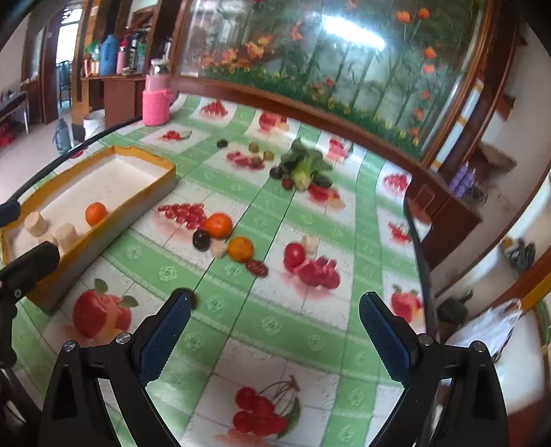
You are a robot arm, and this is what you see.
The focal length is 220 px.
The depth of the spot at pixel (170, 201) is 308 mm.
Looking through the camera, the spot at pixel (386, 246) is about 387 mm away.
The distance between the camera and the spot at pixel (441, 278) comes out to 1246 mm.
The spot at pixel (257, 228) lies at roughly 322 mm from the camera.
The estimated depth of the spot at pixel (89, 198) from the camera is 259 mm.
The estimated depth of the spot at pixel (97, 267) from the camera is 197 mm.
In this image, the depth of the spot at pixel (211, 206) is roughly 326 mm.
